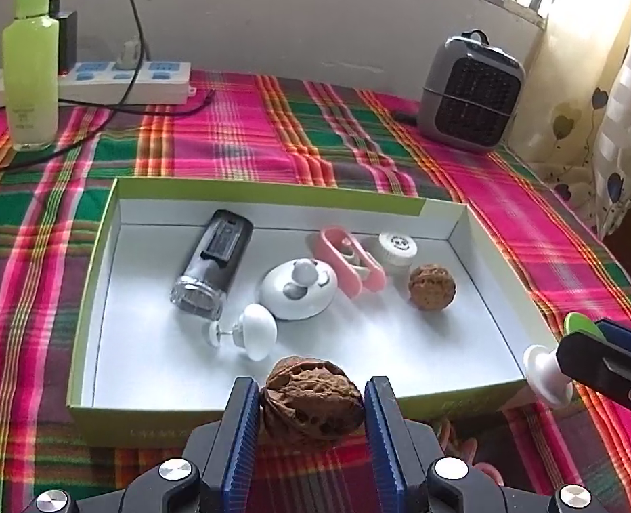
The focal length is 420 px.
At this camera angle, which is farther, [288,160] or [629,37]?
[629,37]

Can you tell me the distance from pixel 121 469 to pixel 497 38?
2.620 ft

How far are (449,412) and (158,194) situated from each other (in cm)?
19.8

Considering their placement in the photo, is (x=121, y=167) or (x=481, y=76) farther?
(x=481, y=76)

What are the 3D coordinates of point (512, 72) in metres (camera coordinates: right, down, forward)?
(0.228, -0.217, 0.414)

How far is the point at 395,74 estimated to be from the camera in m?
0.638

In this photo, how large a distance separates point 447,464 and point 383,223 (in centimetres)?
22.1

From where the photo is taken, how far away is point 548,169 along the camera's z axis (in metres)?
0.711

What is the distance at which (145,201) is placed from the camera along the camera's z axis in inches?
9.15

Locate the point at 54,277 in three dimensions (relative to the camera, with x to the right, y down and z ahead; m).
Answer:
(-0.145, 0.010, 0.199)

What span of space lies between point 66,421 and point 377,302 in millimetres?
179

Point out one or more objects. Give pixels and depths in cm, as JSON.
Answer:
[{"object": "tray", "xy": [284, 191], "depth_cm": 25.2}]

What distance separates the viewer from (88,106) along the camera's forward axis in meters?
0.328

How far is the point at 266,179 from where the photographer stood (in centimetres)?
31.8

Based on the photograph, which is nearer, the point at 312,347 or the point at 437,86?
the point at 312,347

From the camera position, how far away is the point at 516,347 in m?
0.235

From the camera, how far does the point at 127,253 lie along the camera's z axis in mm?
223

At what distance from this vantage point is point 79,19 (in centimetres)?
44.5
